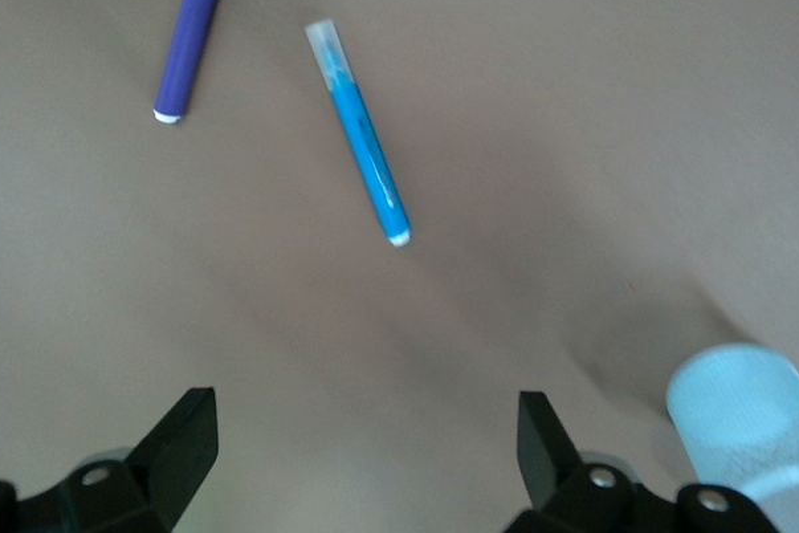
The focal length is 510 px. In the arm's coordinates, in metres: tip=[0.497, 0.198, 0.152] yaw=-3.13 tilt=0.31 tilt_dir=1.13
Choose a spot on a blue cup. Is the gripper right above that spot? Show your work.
Blue cup: pixel (755, 420)
Where the gripper would land: (423, 214)
Offset right in the image ≈ 0.182 m
Offset up in the image ≈ -0.083 m
Image right, in the arm's axes = (cos(yaw), sin(yaw)) = (cos(-3.13), sin(-3.13)) = (-1.000, -0.012)
Image up, in the arm's axes = (-sin(yaw), cos(yaw)) = (0.012, -1.000)
Move = offset right × image right + offset up × image up = 0.182 × (-1.000, -0.012) + (-0.083) × (0.012, -1.000) = (-0.183, 0.081) m
Target = tip + move = (0.497, 0.198) + (-0.183, 0.081) = (0.314, 0.279) m
Distance to move = √((-0.183)² + 0.081²) = 0.200 m
Lined up (within 0.02 m)? 0.200 ≥ 0.02, so no
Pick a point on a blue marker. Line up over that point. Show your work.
Blue marker: pixel (361, 135)
Where the gripper would land: (423, 214)
Offset right in the image ≈ -0.034 m
Offset up in the image ≈ 0.049 m
Image right, in the arm's axes = (cos(yaw), sin(yaw)) = (cos(-3.13), sin(-3.13)) = (-1.000, -0.012)
Image up, in the arm's axes = (-sin(yaw), cos(yaw)) = (0.012, -1.000)
Move = offset right × image right + offset up × image up = -0.034 × (-1.000, -0.012) + 0.049 × (0.012, -1.000) = (0.035, -0.049) m
Target = tip + move = (0.497, 0.198) + (0.035, -0.049) = (0.532, 0.149) m
Distance to move = √(0.035² + (-0.049)²) = 0.060 m
Lined up already (within 0.02 m)? 0.060 ≥ 0.02, so no
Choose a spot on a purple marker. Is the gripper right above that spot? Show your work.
Purple marker: pixel (194, 16)
Where the gripper would land: (423, 214)
Offset right in the image ≈ -0.124 m
Offset up in the image ≈ 0.113 m
Image right, in the arm's axes = (cos(yaw), sin(yaw)) = (cos(-3.13), sin(-3.13)) = (-1.000, -0.012)
Image up, in the arm's axes = (-sin(yaw), cos(yaw)) = (0.012, -1.000)
Move = offset right × image right + offset up × image up = -0.124 × (-1.000, -0.012) + 0.113 × (0.012, -1.000) = (0.125, -0.112) m
Target = tip + move = (0.497, 0.198) + (0.125, -0.112) = (0.622, 0.086) m
Distance to move = √(0.125² + (-0.112)²) = 0.168 m
Lined up (within 0.02 m)? 0.168 ≥ 0.02, so no
